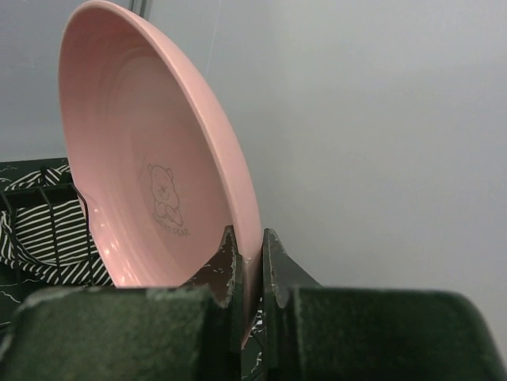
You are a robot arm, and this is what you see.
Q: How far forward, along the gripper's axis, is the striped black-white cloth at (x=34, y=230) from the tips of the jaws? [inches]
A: 6.2 in
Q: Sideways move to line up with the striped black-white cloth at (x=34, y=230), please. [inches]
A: Left 12.1 in
